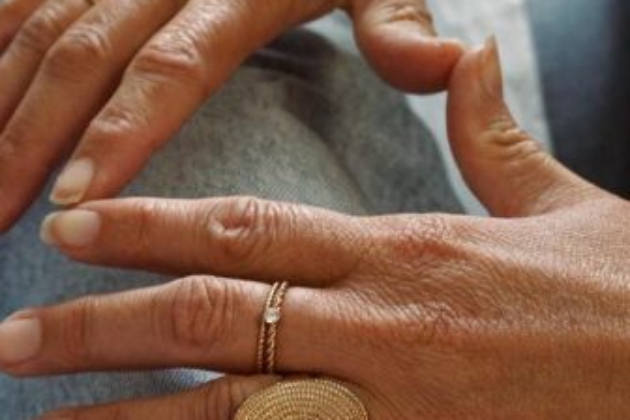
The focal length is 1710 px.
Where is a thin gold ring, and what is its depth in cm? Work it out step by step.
Position in the image: (270, 329)
Endpoints: (261, 372), (278, 284)
Size in pixels = sqrt((278 - 261)**2 + (372 - 284)**2) = 90 px
Actual size ~ 1.9 cm
Distance from the camera = focal length * actual size / size in pixels = 1710 * 1.9 / 90 = 36.1 cm
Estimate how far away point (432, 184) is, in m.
0.453
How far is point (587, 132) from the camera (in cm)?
51.1
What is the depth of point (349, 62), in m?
0.465
